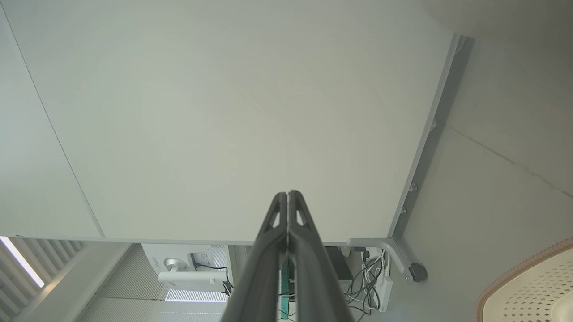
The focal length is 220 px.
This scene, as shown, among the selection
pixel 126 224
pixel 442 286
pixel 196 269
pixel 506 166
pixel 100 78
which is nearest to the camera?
pixel 506 166

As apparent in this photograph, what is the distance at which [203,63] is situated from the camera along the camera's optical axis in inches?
23.54

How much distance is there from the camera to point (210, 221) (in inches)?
34.09

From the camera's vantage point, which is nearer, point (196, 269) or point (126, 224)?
point (126, 224)

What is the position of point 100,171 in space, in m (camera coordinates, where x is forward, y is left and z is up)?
(0.735, 0.639, 0.028)

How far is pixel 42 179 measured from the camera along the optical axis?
0.739 m

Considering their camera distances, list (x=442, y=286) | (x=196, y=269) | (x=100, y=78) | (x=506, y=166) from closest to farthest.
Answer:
(x=506, y=166), (x=100, y=78), (x=442, y=286), (x=196, y=269)

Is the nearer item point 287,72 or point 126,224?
point 287,72

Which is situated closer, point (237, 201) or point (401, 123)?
point (401, 123)

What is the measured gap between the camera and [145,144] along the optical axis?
702 mm

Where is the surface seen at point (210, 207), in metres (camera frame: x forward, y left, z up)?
(0.833, 0.291, -0.108)

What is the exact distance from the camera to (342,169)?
768mm

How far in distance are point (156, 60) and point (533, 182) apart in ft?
3.118

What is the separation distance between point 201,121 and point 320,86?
1.225 feet

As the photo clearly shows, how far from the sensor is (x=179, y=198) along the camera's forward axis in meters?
0.808

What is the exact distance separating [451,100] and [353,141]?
1.104 feet

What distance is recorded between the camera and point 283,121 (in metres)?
0.682

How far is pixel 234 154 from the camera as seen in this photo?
731mm

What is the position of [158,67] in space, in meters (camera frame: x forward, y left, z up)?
(0.598, 0.356, 0.309)

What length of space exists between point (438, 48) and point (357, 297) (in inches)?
56.23

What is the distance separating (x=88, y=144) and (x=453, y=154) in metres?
1.159

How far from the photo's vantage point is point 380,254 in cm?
114.1

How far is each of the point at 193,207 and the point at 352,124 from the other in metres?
0.644
